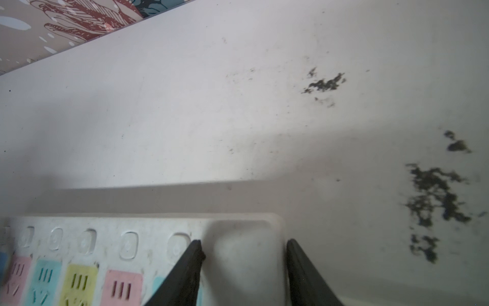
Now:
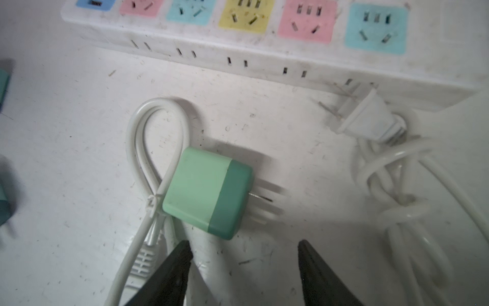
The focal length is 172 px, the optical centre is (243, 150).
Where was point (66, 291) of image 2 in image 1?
out of view
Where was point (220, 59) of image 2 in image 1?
out of view
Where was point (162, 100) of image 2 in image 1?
out of view
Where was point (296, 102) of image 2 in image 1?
out of view
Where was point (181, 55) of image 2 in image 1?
out of view
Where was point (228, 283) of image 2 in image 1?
out of view
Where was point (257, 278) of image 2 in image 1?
out of view
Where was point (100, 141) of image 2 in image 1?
out of view
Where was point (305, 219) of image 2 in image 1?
out of view
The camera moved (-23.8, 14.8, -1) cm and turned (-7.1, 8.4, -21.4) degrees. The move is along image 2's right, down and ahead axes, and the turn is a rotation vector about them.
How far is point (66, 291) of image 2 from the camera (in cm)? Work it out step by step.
Same point in image 1: out of view, so can't triangulate
Depth by eye ≈ 11.8 cm
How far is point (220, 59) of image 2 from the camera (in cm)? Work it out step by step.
Same point in image 1: out of view, so can't triangulate
Depth by eye ≈ 12.9 cm
